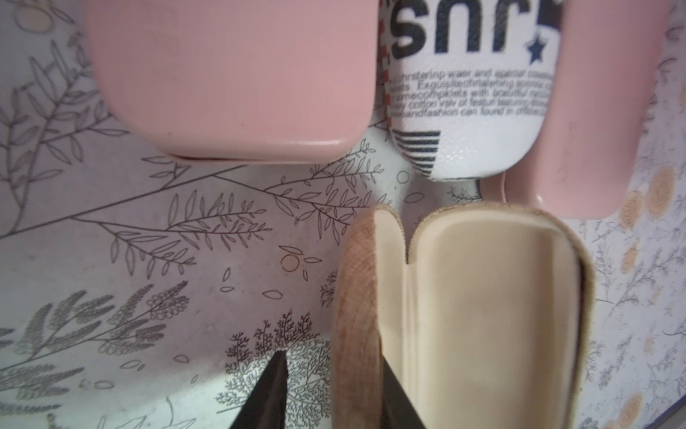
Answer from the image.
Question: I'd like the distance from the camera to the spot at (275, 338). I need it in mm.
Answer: It's about 105 millimeters away.

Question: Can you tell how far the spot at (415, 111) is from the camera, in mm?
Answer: Approximately 85 millimeters.

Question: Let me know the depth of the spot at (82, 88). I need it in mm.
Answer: I'd say 72 millimeters.

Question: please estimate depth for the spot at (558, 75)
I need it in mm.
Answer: Looks like 98 millimeters.

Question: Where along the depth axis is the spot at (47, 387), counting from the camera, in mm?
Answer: Somewhere near 78 millimeters.

